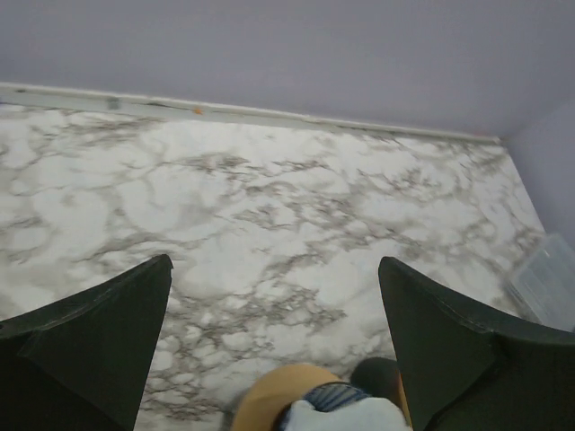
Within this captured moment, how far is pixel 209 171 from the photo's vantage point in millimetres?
526

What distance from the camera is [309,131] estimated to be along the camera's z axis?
63.4cm

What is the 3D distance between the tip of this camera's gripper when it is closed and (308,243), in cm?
39.3

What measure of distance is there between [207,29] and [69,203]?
0.924ft

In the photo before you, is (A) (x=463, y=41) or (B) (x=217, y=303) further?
(A) (x=463, y=41)

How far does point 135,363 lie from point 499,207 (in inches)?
32.04

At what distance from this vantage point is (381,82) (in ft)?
1.994

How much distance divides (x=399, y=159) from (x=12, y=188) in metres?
0.618

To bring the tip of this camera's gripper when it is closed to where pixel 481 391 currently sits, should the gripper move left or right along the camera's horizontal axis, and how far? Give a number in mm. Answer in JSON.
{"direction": "right", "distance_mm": 45}

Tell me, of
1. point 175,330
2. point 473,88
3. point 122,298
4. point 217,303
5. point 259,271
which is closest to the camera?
point 122,298

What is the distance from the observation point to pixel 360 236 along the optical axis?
1.911 ft

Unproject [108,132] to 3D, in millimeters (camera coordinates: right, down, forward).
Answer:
(-255, -123, 490)

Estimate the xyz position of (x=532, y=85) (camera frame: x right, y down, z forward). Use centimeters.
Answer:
(48.1, -26.7, 69.2)

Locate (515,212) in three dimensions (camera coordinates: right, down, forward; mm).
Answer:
(495, -16, 768)

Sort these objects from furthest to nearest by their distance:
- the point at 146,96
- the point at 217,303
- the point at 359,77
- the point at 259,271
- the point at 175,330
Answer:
the point at 359,77 → the point at 146,96 → the point at 259,271 → the point at 217,303 → the point at 175,330

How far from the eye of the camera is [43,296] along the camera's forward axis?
0.386 metres

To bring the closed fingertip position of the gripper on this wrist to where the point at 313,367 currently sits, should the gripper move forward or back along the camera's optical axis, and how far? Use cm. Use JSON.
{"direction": "forward", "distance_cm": 17.6}

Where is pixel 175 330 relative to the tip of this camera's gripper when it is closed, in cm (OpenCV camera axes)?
(-13.2, 11.5, 27.4)

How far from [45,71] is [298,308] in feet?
1.552

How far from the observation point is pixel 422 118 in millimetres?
738

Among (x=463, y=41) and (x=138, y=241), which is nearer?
(x=138, y=241)

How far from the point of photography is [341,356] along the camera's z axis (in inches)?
19.23

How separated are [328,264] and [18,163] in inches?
16.97

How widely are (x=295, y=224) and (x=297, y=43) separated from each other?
26.3 cm

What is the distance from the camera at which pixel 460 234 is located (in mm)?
673

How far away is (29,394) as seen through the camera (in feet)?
0.224
